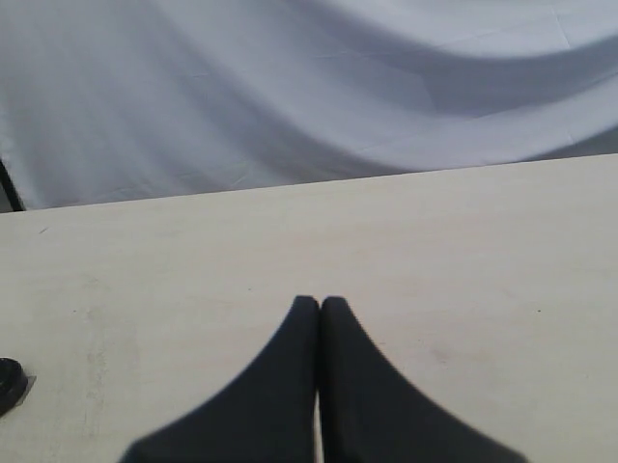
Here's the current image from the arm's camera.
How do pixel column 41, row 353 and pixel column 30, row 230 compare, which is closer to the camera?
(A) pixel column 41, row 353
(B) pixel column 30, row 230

A

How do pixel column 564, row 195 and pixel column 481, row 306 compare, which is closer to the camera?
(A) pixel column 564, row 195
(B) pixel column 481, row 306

B

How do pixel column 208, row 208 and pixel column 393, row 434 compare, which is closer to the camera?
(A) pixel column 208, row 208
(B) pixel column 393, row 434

B

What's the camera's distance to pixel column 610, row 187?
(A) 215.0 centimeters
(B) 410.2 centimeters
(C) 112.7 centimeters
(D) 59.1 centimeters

D

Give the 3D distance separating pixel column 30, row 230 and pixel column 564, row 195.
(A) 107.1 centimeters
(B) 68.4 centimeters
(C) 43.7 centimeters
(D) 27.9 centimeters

B

